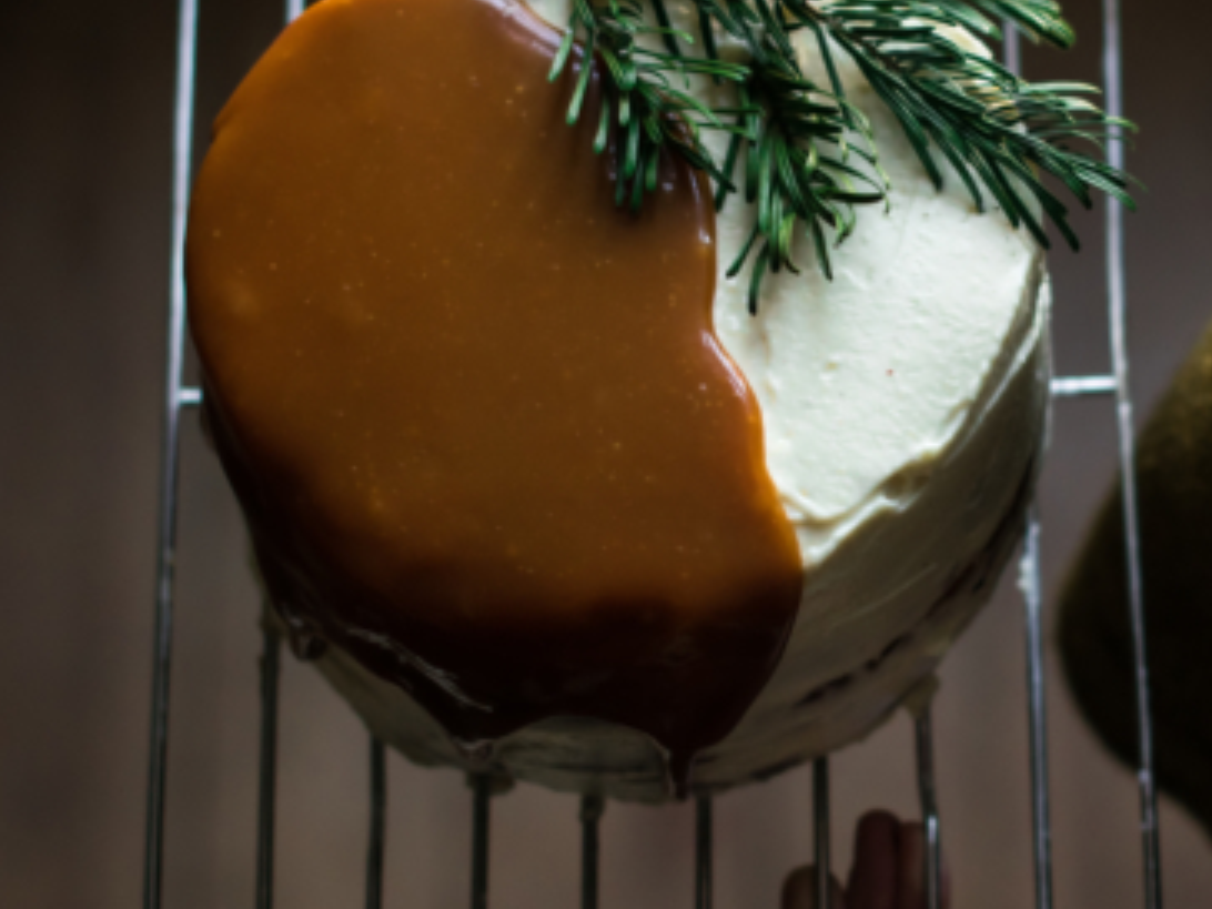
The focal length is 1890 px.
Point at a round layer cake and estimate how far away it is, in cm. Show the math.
Pixel: (830, 451)
Edge pixels: (251, 524), (1043, 404)
Apparent size = sqrt((1043 - 251)^2 + (524 - 404)^2) = 801 px
Real size ≈ 15.9 cm
Distance from the camera = focal length * real size / apparent size = 1890 * 15.9 / 801 = 37.5 cm
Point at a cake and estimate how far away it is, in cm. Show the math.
Pixel: (601, 384)
Edge pixels: (234, 98), (940, 657)
Apparent size = sqrt((940 - 234)^2 + (657 - 98)^2) = 901 px
Real size ≈ 17.4 cm
Distance from the camera = focal length * real size / apparent size = 1890 * 17.4 / 901 = 36.5 cm
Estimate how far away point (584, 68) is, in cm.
36.1
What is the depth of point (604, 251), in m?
0.36
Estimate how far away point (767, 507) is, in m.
0.36
